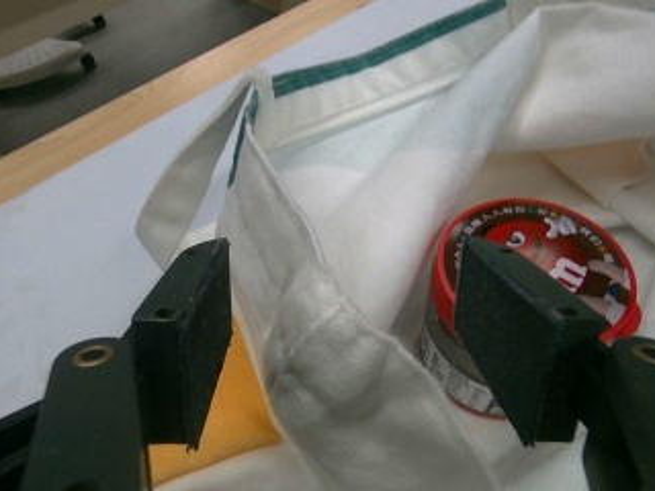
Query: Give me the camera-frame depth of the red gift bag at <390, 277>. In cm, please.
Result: I don't see any red gift bag in this image.
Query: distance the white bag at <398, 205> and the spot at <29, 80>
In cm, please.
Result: Best guess: 177.7 cm.
